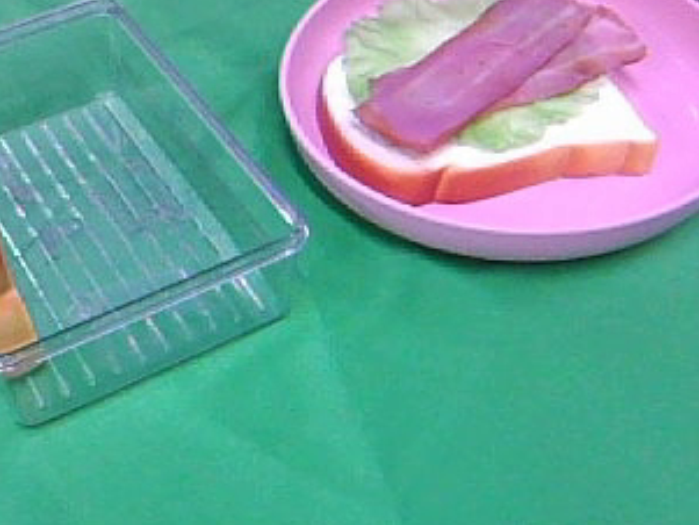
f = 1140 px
> What depth would a depth sensor at the camera report for the spot at x=428, y=3, in cm? Number only.
58.5
> the spot at x=558, y=310 further than 80 centimeters from cam
Answer yes or no.
No.
> The spot at x=94, y=335 and the spot at x=628, y=149: which is further from the camera?
spot at x=628, y=149
> Is the spot at x=244, y=361 at less than 20 centimeters from the camera? Answer yes or no.
No.
